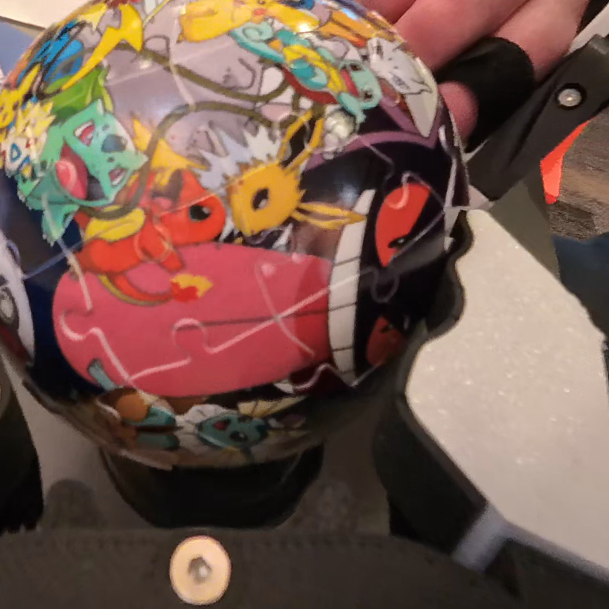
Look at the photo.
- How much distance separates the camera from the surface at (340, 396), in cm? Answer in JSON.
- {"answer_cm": 10.7}
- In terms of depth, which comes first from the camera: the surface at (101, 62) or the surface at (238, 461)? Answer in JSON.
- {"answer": "surface at (101, 62)"}
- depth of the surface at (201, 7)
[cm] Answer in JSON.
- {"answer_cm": 8.4}
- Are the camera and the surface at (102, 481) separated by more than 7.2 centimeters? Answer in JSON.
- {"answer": true}
